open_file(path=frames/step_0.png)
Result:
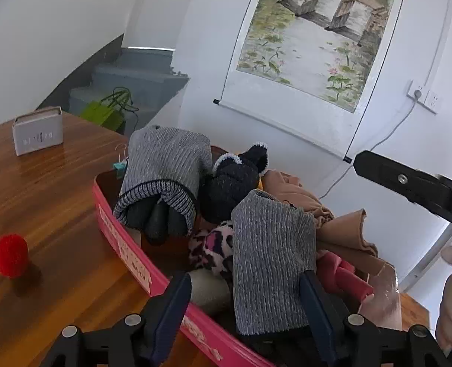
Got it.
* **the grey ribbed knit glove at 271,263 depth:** 11.4 centimeters
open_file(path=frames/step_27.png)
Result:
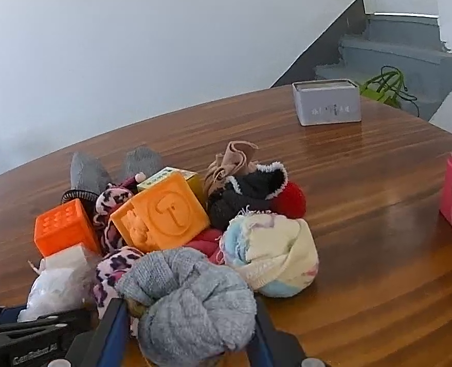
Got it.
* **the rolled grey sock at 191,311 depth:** 8.8 centimeters
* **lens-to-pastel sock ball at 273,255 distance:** 19.7 centimeters
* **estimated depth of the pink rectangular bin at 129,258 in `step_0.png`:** 16.2 centimeters
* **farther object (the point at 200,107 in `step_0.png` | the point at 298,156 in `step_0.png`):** the point at 200,107 in `step_0.png`
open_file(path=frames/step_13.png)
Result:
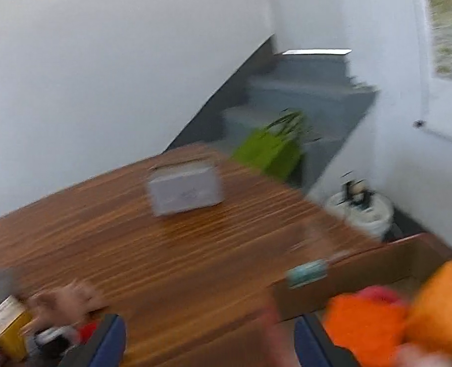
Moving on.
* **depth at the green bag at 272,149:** 119.1 centimeters
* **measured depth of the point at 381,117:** 123.3 centimeters
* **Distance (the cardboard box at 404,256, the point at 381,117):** 118.3 centimeters
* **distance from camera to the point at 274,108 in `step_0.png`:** 108.7 centimeters
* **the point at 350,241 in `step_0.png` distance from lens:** 12.8 centimeters
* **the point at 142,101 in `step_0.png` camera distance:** 130.8 centimeters
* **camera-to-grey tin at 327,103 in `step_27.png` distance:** 47.8 centimeters
